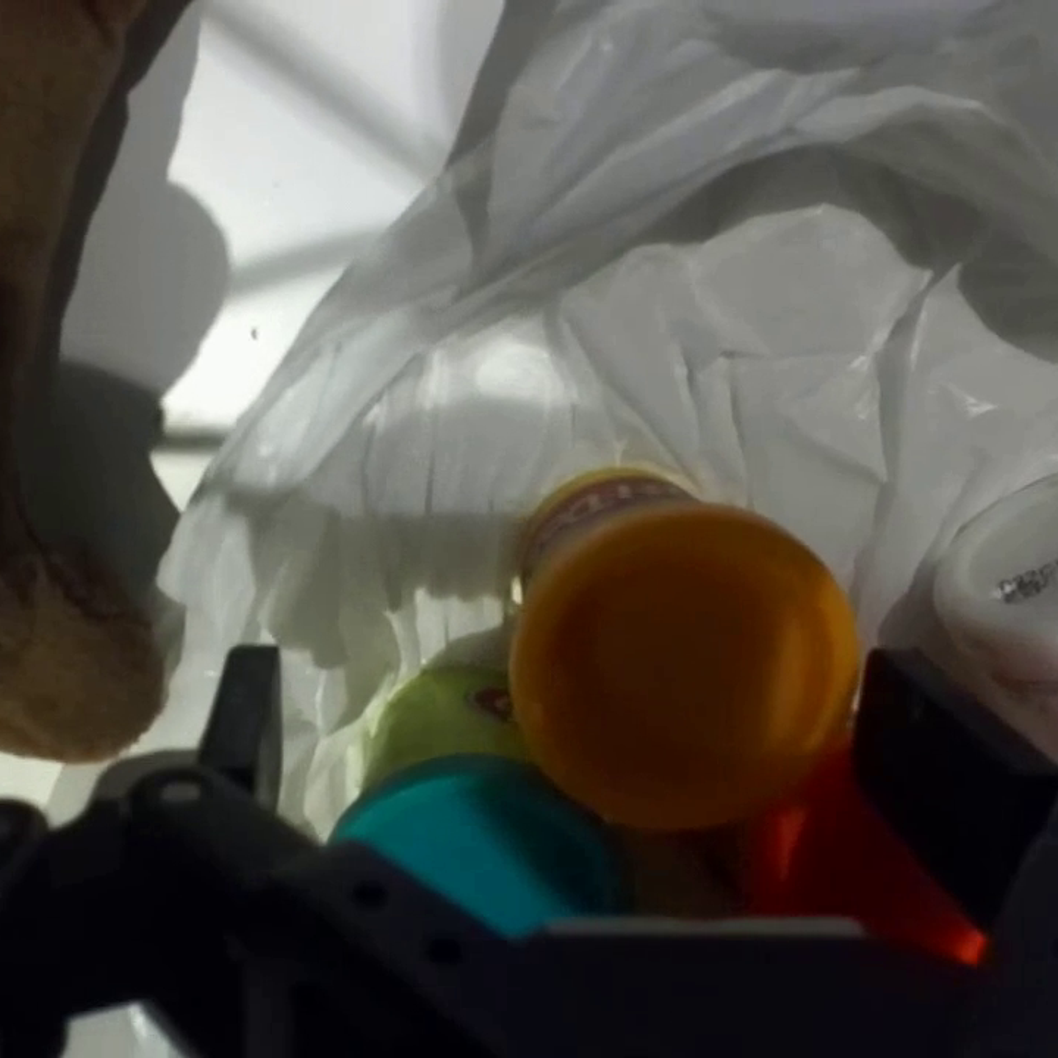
The bottle at <682, 651> appears at a camera distance of 6 inches.
The width of the bottle at <682, 651> is 2 inches.
